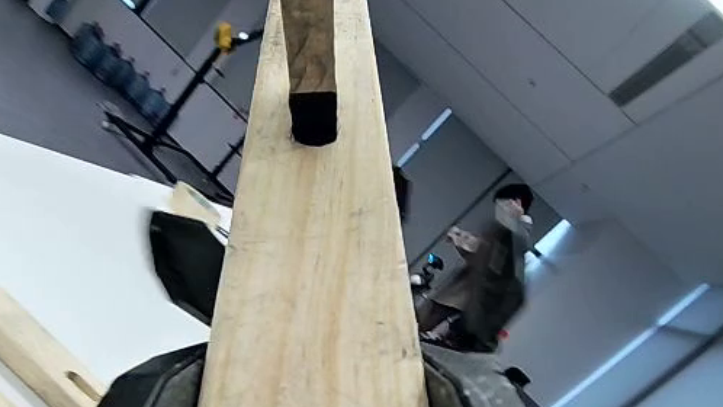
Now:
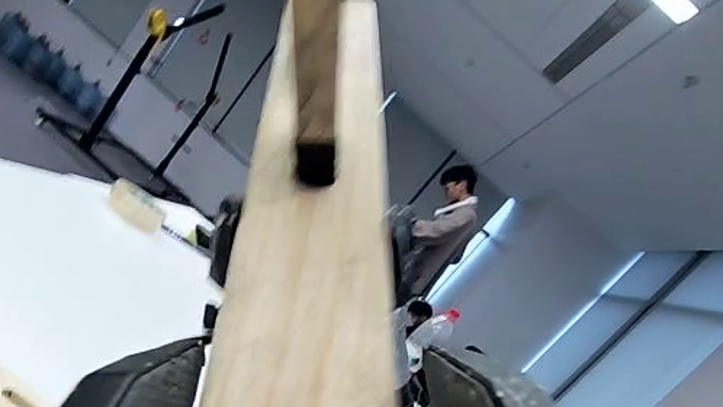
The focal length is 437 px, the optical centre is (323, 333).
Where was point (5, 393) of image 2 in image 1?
[68, 374]
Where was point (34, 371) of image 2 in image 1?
[94, 357]
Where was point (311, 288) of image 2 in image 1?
moved
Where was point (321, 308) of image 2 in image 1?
moved
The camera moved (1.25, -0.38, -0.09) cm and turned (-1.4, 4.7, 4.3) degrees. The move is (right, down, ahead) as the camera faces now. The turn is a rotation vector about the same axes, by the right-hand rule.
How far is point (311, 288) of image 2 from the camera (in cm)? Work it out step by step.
Same point in image 1: it moved, so can't triangulate
Estimated depth ~ 10.2 cm
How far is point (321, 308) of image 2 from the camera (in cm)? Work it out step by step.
Same point in image 1: it moved, so can't triangulate
Estimated depth ~ 9.9 cm
